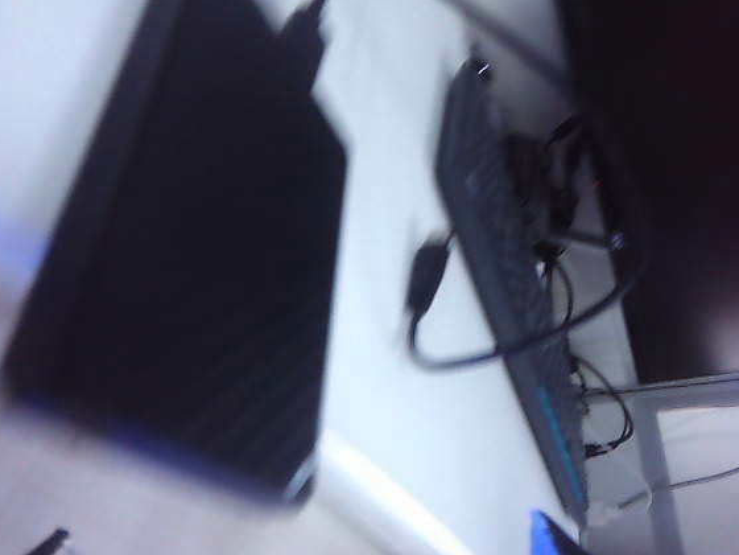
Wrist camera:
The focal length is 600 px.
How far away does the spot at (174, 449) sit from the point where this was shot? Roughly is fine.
11 centimetres.
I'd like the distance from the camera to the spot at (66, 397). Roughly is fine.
9 centimetres.
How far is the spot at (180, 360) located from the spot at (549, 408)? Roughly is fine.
43 centimetres.
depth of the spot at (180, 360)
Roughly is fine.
11 centimetres.
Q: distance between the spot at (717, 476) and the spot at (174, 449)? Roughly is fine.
95 centimetres.
